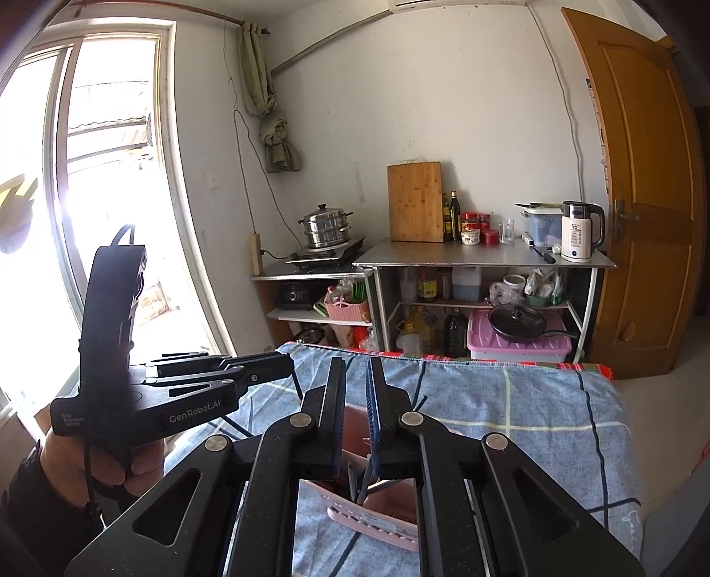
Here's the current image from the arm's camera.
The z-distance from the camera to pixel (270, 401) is 50.0 centimetres.
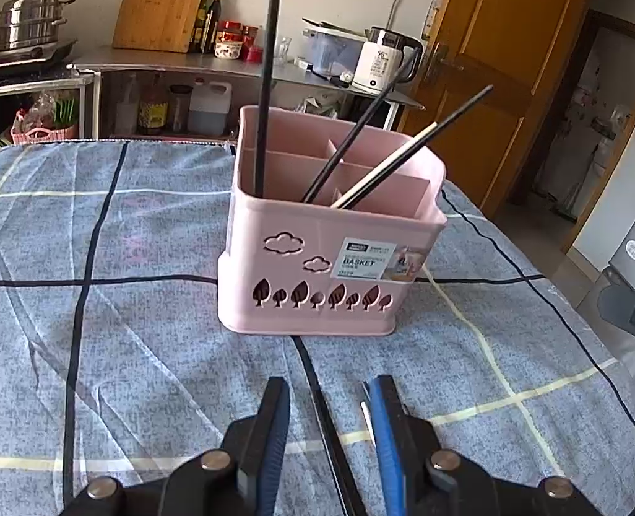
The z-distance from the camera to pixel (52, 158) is 40.1 centimetres.
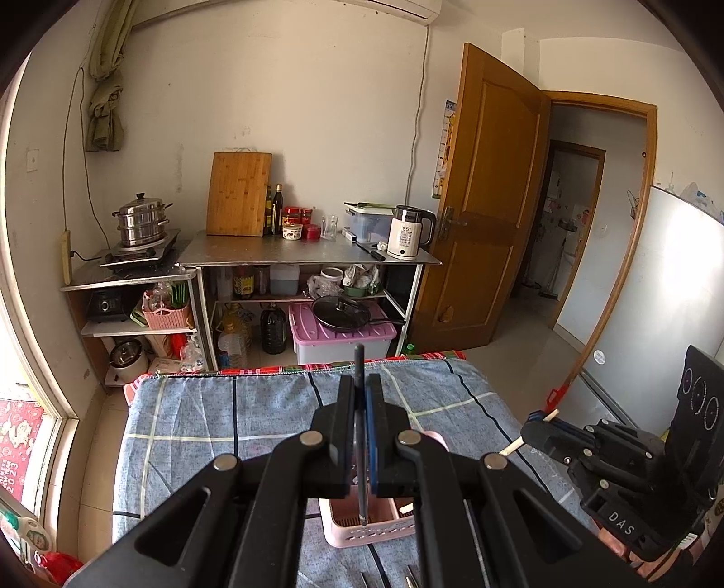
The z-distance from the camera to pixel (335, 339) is 132.5 centimetres.
